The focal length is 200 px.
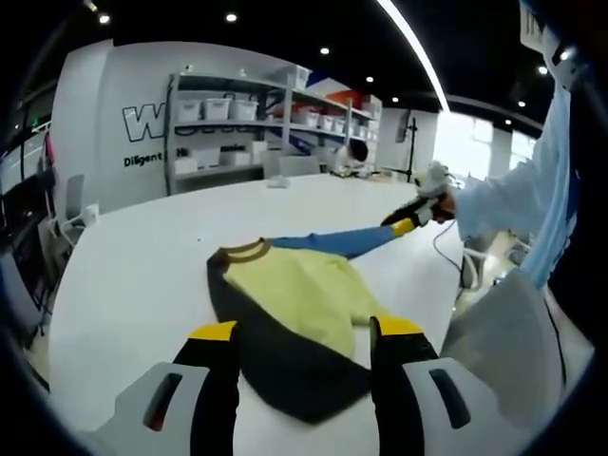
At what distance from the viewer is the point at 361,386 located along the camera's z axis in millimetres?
178

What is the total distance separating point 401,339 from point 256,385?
19.5 cm

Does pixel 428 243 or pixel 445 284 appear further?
pixel 428 243

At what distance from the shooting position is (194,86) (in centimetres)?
171.6

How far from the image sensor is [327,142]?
13.096 ft

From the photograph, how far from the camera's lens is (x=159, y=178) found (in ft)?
6.476

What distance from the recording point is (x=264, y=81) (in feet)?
6.517

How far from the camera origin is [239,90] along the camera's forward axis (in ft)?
7.390

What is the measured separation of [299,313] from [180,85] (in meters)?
2.628

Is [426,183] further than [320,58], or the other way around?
[320,58]

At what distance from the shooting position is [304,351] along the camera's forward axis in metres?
0.214

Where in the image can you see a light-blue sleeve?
(503, 204)

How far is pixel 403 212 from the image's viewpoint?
45.2 centimetres

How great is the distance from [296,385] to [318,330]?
0.089 meters

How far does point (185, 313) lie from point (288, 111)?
2676mm

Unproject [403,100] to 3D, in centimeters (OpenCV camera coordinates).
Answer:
(273.0, -362.9, 443.8)

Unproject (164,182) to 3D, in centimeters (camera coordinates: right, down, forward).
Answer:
(-181.0, -56.5, 204.6)

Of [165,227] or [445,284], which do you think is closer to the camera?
[445,284]
